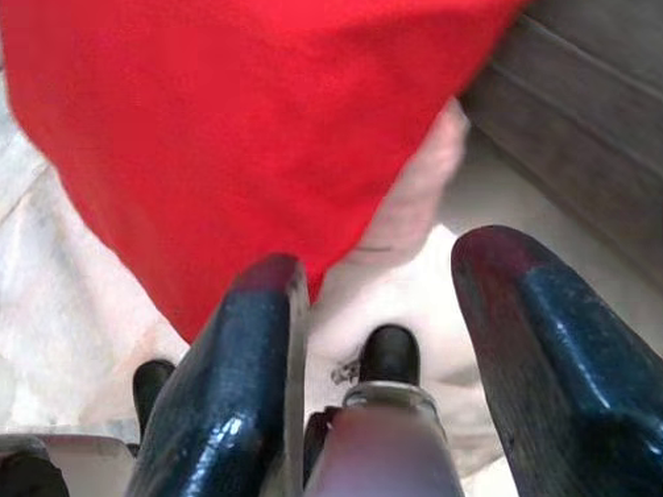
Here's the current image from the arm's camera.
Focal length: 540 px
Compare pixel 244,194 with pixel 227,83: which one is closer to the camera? I'd say pixel 227,83.
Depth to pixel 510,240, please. Maybe 8.3 centimeters.
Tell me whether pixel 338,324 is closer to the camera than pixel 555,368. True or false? false
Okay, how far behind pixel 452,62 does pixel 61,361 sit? About 44.4 centimeters.
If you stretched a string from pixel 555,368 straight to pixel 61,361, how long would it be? I'd say 76.4 centimeters.
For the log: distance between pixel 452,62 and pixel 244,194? About 14.1 centimeters.
